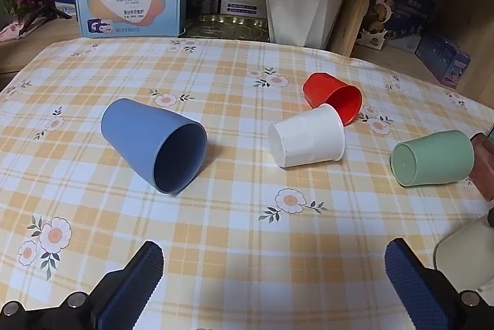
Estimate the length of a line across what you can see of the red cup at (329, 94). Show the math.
Actual span: about 8.5 cm
Edge pixels: (306, 81), (359, 111)
Span in pixels = sqrt((359 - 306)^2 + (111 - 81)^2) = 61 px
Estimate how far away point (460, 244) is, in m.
0.220
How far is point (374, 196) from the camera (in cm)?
29.8
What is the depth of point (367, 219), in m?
0.275
